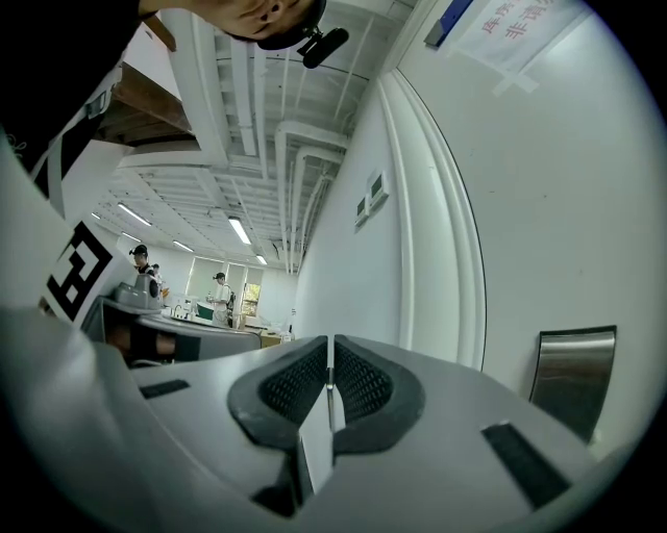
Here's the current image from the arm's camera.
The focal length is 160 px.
What's the depth of the spot at x=247, y=203 in this frame in cm? Leave out the unit. 219.5
What's the depth of the spot at x=411, y=246 in this frame in cm? Leave out the unit. 22.7
What's the depth of the spot at x=370, y=296 in this frame in cm? Leave out the unit. 37.7
